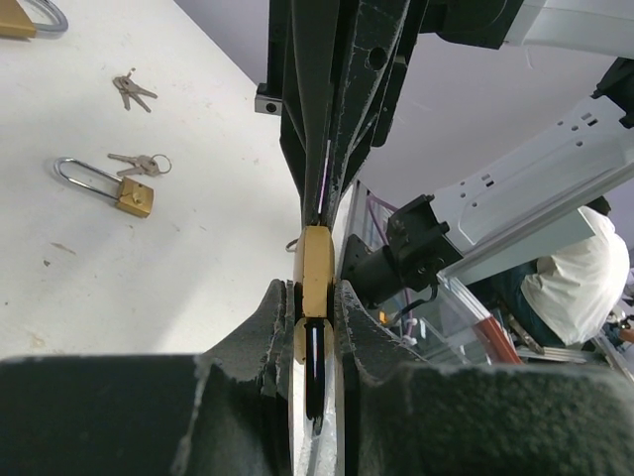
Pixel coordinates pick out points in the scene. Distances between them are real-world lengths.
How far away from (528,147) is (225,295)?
0.34 m

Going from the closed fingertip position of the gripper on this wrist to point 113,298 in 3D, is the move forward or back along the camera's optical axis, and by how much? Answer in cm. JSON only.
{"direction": "forward", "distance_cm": 11.6}

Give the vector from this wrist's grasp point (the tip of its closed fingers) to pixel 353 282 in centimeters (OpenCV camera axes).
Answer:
(4.6, 3.3, 35.1)

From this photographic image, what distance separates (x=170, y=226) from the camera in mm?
341

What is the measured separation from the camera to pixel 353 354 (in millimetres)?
80

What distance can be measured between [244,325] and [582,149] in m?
0.39

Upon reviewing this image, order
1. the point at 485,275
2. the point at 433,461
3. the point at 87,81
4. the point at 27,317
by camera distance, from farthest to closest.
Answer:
the point at 485,275
the point at 87,81
the point at 27,317
the point at 433,461

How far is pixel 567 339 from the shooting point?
1681 millimetres

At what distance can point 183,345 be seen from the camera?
0.28 m

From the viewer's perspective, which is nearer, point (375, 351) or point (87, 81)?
point (375, 351)

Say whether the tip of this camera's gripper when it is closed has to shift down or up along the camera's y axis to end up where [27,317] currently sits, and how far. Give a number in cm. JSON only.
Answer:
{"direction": "down", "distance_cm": 2.6}

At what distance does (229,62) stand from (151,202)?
0.40 m

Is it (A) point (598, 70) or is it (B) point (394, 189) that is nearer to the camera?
(A) point (598, 70)

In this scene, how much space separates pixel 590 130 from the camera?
1.187ft

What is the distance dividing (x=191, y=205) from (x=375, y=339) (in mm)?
323

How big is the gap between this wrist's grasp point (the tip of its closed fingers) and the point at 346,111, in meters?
0.07

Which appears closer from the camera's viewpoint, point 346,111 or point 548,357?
point 346,111

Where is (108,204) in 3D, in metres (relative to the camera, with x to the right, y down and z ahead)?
(-0.165, -0.029, 0.305)

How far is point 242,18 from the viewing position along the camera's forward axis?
640 mm

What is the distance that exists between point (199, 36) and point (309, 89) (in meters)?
0.55

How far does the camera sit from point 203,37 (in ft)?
2.01

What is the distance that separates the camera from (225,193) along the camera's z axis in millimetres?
425

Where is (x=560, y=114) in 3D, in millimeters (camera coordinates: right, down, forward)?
(409, -215, 648)

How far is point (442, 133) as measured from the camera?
2.300 feet

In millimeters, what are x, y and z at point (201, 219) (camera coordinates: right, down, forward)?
(-112, -21, 374)

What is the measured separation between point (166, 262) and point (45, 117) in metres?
0.15

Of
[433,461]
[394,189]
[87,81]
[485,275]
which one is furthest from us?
[485,275]
